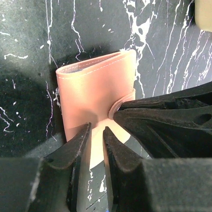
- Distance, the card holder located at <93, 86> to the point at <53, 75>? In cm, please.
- Roughly 3 centimetres
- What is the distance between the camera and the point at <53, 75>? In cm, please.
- Roughly 12 centimetres
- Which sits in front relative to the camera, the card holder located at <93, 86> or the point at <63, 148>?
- The point at <63, 148>
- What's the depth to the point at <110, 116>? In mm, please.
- Roughly 158 millimetres
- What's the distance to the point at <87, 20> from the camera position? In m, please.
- Roughly 0.12 metres
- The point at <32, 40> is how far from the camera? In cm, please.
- Roughly 10 centimetres
